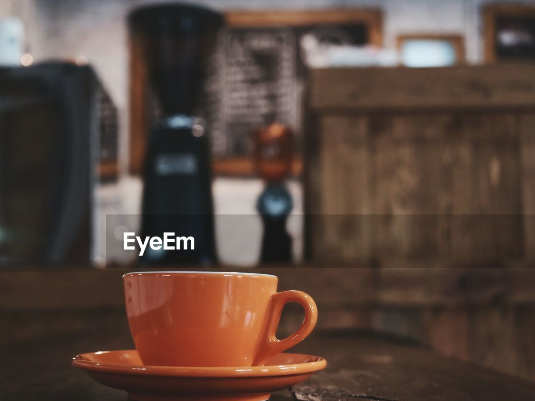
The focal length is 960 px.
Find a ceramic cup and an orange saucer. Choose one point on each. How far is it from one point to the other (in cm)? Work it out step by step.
Ceramic cup: at (210, 317), depth ≈ 57.8 cm
Orange saucer: at (197, 378), depth ≈ 53.6 cm
Offset across the image ≈ 3.1 cm
Depth offset = 57.8 - 53.6 = 4.2 cm
Straight-line distance = √(offset across the image² + depth offset²) = √(3.1² + 4.2²) = 5.2 cm
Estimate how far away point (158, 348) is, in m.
0.59
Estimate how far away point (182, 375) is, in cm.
53.5
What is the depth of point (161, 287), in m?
0.58
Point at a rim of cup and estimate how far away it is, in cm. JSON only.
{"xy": [202, 273], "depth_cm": 57.3}
